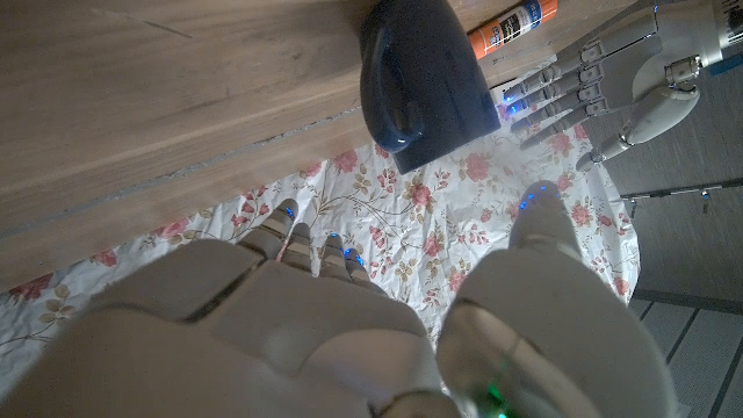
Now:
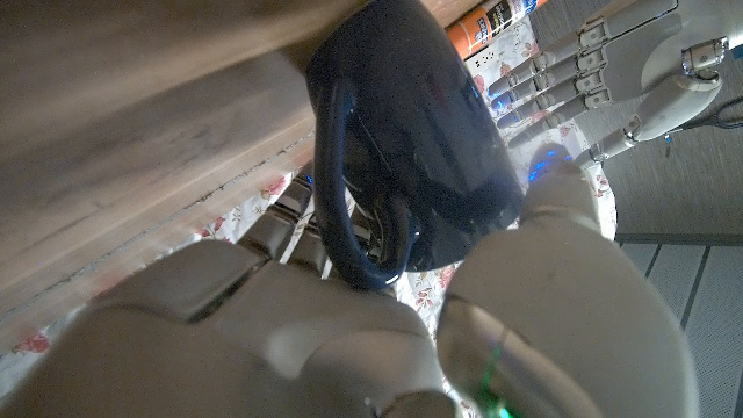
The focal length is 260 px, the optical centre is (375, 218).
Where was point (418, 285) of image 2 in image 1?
[427, 283]
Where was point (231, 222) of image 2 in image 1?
[272, 192]
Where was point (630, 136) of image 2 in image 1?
[624, 139]
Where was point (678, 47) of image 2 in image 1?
[661, 64]
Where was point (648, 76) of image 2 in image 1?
[638, 87]
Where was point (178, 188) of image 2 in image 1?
[262, 111]
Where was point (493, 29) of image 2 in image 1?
[505, 37]
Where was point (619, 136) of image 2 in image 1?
[614, 139]
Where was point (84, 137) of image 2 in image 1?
[256, 23]
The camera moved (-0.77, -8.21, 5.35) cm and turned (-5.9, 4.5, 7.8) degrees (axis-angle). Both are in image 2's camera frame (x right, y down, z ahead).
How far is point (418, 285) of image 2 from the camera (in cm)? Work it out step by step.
Match in image 1: (427, 283)
Lens distortion: small
With the camera's turn undone = (427, 283) rotated by (5.9, -4.5, -7.8) degrees = (412, 249)
Disparity in y = 249 - 285 = -36 px
Pixels from centre = 249 - 218 = 31 px
Depth = (focal length * move down - pixels from centre * move ahead) / disparity = (260 * (-8.21) - 31 * 5.35) / (-36) = (-2134.6 - 165.85) / (-36) = -2300.45 / (-36) = 63.9 cm
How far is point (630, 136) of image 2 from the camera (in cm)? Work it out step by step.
Match in image 1: (624, 139)
Lens distortion: small
With the camera's turn undone = (624, 139) rotated by (5.9, -4.5, -7.8) degrees = (583, 84)
Disparity in y = 84 - 136 = -52 px
Pixels from centre = 84 - 218 = -134 px
Depth = (focal length * move down - pixels from centre * move ahead) / disparity = (260 * (-8.21) - (-134) * 5.35) / (-52) = (-2134.6 - (-716.9)) / (-52) = -1417.7 / (-52) = 27.3 cm
